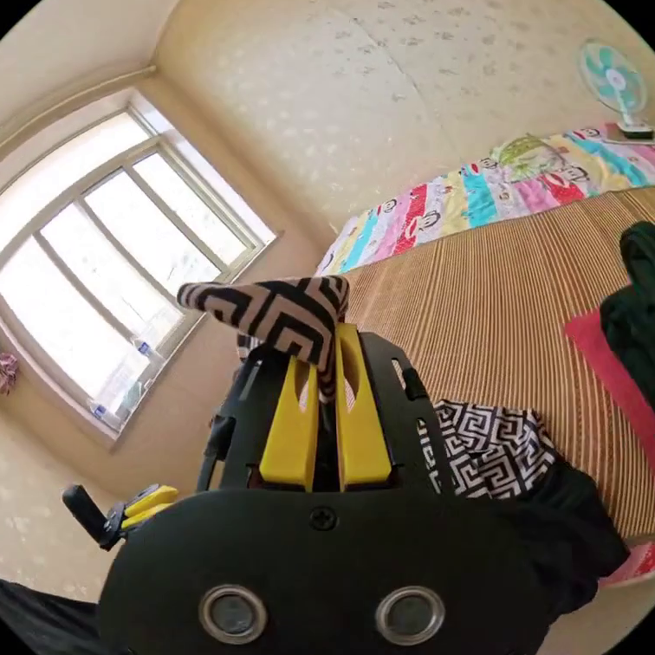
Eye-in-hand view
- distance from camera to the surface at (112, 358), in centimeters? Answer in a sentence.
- The surface at (112, 358) is at a depth of 122.9 centimeters.
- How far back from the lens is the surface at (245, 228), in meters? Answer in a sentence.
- From the viewpoint of this photo, the surface at (245, 228) is 2.058 meters away.
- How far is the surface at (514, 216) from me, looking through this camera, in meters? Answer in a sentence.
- Looking through the camera, the surface at (514, 216) is about 0.685 meters away.
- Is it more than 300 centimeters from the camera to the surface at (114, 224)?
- Nope.
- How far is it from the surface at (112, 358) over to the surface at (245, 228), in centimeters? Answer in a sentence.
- In the real scene, the surface at (112, 358) and the surface at (245, 228) are separated by 156.7 centimeters, point to point.
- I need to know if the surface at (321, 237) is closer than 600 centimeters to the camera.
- Yep.
